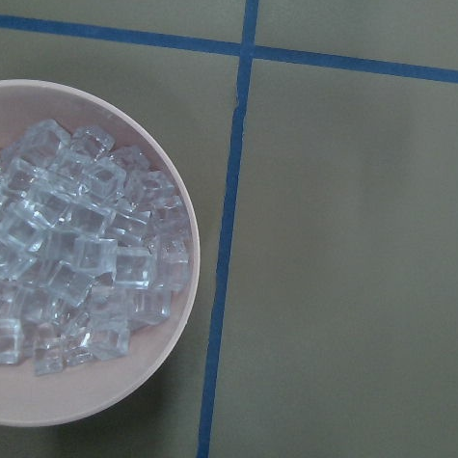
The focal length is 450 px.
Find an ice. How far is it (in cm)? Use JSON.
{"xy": [2, 341], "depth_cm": 30.8}
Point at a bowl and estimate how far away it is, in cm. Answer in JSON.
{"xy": [8, 395], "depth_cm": 28.7}
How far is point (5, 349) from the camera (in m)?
0.307
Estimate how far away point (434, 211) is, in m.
0.367
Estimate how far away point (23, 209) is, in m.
0.296
